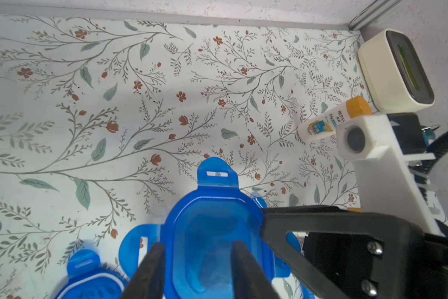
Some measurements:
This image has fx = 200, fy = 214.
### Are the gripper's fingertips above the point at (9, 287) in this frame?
yes

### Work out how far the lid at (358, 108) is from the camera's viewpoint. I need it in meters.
0.30

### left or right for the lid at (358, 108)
right

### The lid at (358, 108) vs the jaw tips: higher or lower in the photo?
higher

